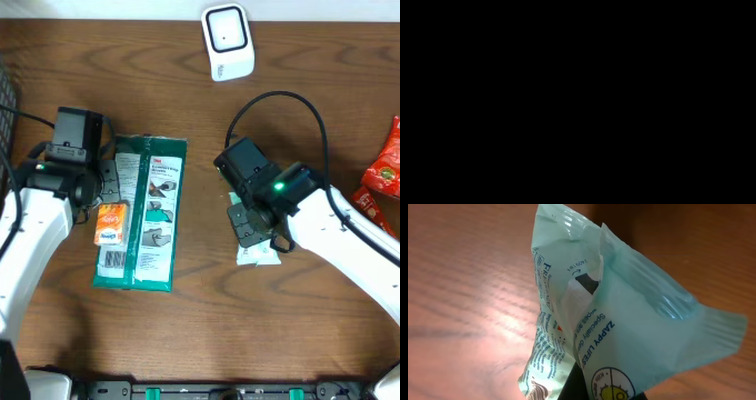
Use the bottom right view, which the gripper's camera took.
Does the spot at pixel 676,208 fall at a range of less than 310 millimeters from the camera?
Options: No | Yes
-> Yes
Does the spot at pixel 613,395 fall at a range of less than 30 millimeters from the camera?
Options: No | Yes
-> No
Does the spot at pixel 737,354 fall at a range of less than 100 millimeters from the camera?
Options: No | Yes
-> No
